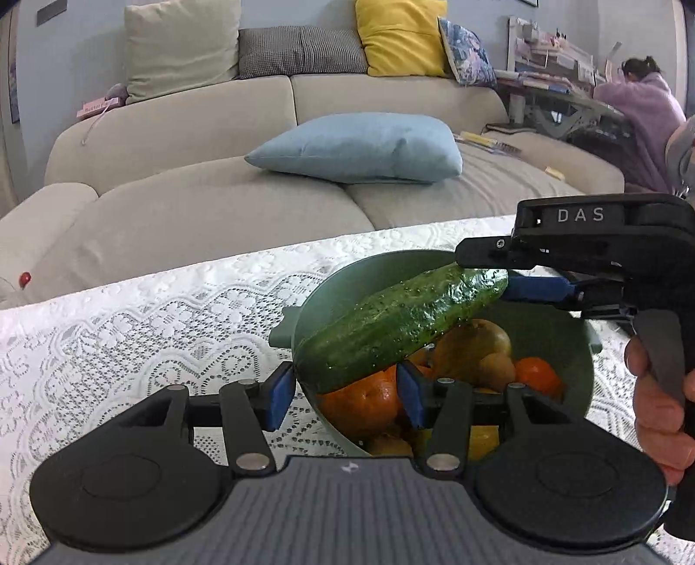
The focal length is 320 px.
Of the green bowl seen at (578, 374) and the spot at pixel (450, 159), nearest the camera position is the green bowl seen at (578, 374).
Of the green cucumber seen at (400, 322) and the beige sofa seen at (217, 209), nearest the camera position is the green cucumber.
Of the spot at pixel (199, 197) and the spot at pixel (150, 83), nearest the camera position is the spot at pixel (199, 197).
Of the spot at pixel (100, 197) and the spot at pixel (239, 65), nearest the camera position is the spot at pixel (100, 197).
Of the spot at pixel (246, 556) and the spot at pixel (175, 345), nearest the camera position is the spot at pixel (246, 556).
